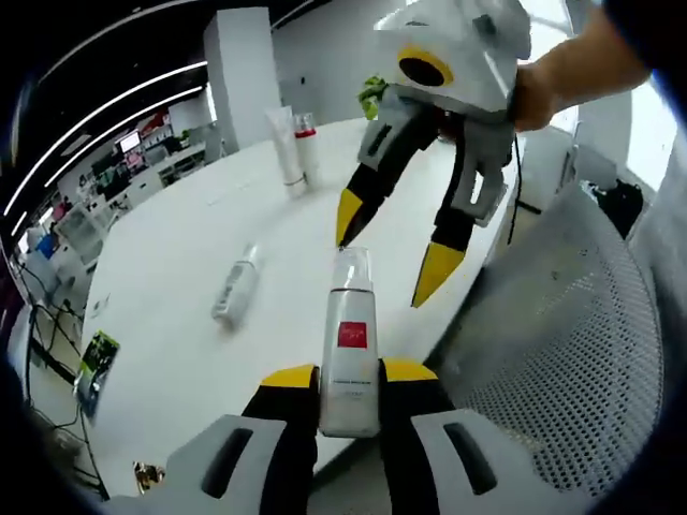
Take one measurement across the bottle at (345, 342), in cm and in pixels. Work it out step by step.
Real span ≈ 2.5 cm
Edges: (324, 342), (376, 342)
Apparent span = 376 - 324 = 52 px
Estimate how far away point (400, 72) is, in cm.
8.5
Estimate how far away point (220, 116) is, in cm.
220.7
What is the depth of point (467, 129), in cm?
10.4
